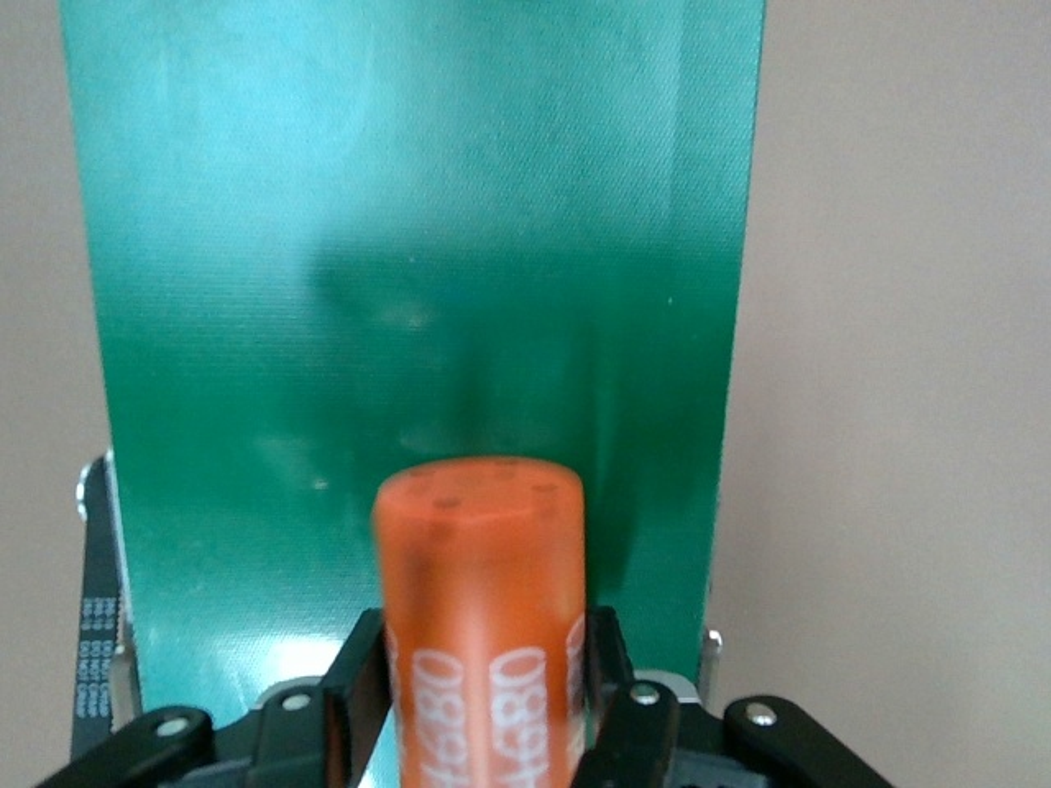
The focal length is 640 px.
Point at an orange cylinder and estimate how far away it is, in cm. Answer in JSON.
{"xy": [481, 624], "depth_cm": 12.7}
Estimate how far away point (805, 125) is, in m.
0.218
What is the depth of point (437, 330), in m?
0.150
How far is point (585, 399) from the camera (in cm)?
15.5
